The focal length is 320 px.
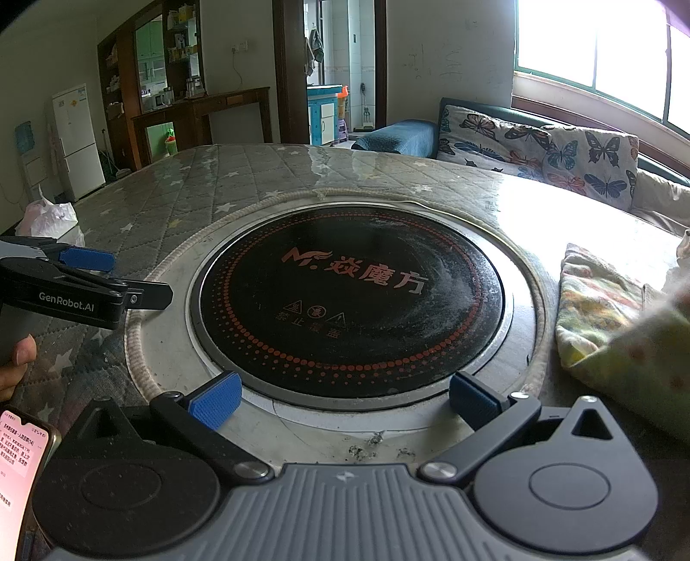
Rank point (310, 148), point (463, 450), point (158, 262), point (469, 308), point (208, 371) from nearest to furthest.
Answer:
point (463, 450) → point (208, 371) → point (469, 308) → point (158, 262) → point (310, 148)

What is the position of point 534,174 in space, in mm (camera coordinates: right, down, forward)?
(979, -640, 1356)

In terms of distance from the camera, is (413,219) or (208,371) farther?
(413,219)

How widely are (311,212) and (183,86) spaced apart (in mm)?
3151

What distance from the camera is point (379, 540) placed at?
3.8cm

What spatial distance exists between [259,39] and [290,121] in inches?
31.04

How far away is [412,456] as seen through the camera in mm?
130

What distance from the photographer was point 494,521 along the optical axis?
4.0cm

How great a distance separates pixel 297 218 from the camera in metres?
0.32

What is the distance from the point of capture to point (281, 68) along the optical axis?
6.401 feet

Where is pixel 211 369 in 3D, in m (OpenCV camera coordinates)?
(-0.077, 0.041, 0.173)

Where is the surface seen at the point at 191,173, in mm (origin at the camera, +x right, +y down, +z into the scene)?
(-258, -212, 474)

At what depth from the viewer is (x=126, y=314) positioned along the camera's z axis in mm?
207

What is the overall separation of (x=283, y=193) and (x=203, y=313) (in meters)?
0.21

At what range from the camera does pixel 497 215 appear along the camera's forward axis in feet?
1.07

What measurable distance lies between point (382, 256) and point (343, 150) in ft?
1.18

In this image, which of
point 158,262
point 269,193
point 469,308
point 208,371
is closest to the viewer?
point 208,371

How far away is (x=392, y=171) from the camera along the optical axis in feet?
1.44

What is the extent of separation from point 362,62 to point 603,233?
456.5 centimetres

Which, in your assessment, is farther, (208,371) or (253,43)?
(253,43)

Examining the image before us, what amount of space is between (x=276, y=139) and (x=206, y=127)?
2.129 ft

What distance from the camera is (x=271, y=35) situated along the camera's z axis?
5.914ft

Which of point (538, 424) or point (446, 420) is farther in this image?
point (446, 420)
